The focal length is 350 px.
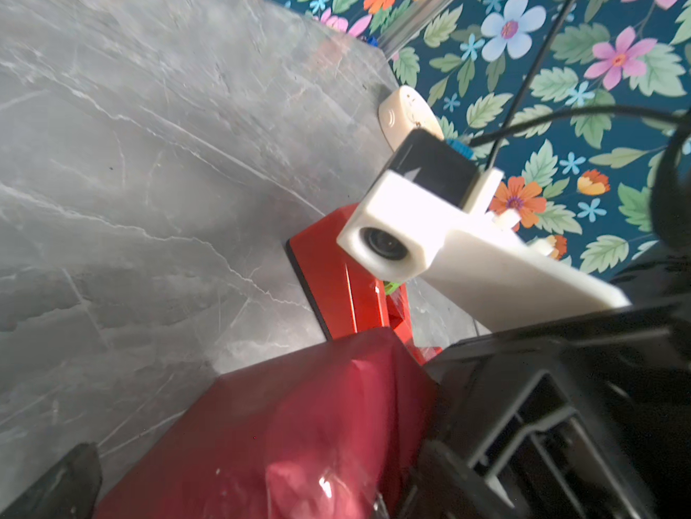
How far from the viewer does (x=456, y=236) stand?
0.444 ft

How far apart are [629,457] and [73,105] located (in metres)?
0.311

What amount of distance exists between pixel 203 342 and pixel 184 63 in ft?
0.780

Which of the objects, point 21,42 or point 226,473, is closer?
point 226,473

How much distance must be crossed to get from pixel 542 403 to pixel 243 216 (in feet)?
0.770

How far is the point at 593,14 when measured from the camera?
0.615m

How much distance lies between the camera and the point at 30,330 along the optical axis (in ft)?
0.488

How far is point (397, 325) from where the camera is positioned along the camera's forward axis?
1.034 feet

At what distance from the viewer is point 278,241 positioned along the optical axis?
313 millimetres

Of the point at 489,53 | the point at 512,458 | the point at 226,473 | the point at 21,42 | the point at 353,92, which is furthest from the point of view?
the point at 489,53

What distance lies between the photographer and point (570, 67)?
64.0cm

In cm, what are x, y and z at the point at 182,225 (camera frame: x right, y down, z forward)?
(-12.0, -2.3, 24.0)

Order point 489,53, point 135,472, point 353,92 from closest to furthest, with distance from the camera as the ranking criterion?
point 135,472 → point 353,92 → point 489,53

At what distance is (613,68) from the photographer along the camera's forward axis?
61.8cm

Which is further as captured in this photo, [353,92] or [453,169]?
[353,92]

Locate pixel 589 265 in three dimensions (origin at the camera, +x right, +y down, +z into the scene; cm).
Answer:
(38.4, 1.0, 68.6)

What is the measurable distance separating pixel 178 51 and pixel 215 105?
54mm

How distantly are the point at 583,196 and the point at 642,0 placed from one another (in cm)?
24.8

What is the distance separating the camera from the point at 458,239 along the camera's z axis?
136mm

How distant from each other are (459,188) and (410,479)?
95 millimetres

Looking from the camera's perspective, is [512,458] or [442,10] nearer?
[512,458]

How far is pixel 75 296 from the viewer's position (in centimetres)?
17.0

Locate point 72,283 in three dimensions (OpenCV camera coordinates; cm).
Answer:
(-15.4, 1.3, 17.1)
